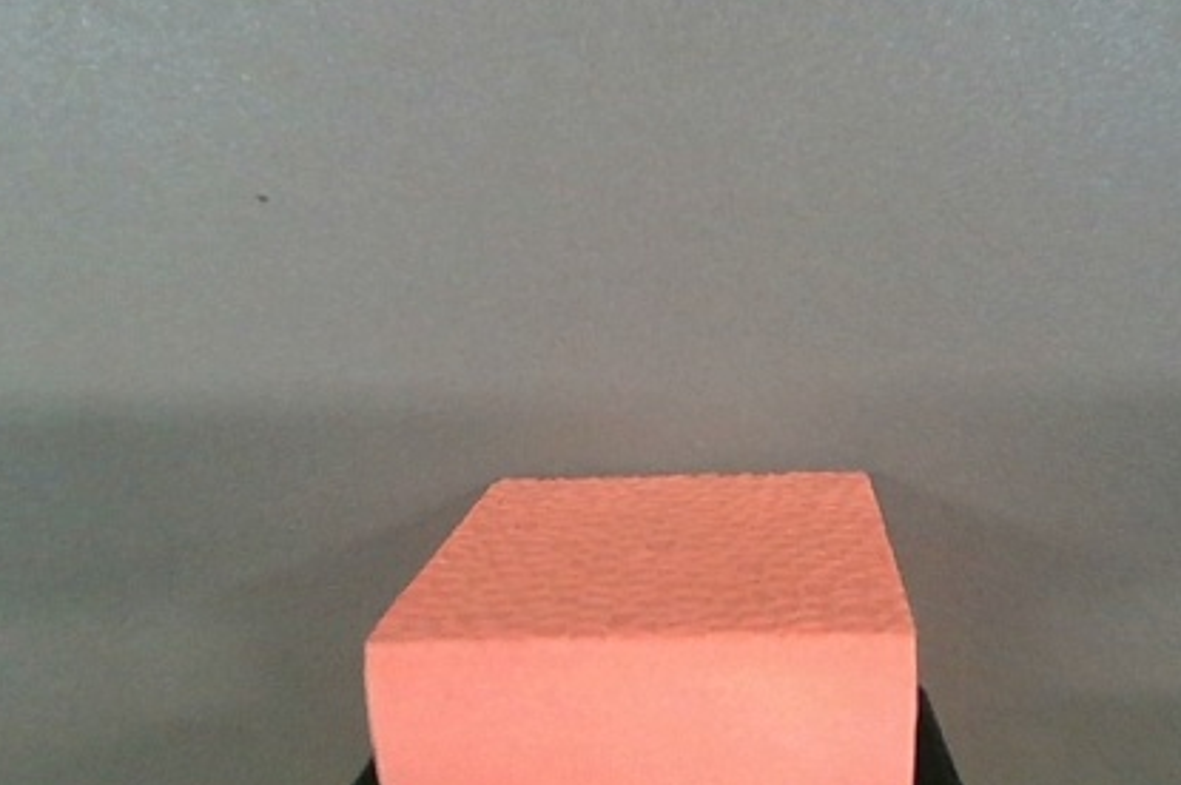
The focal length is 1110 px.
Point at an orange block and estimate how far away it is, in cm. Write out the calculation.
Pixel: (638, 681)
Edges: (374, 740), (912, 740)
Size in pixels = 912 - 374 = 538 px
True size ≈ 5.9 cm
Depth = focal length · true size / size in pixels = 1110 · 5.9 / 538 = 12.2 cm
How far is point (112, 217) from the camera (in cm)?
17.1
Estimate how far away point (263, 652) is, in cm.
17.9
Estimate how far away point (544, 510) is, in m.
0.163
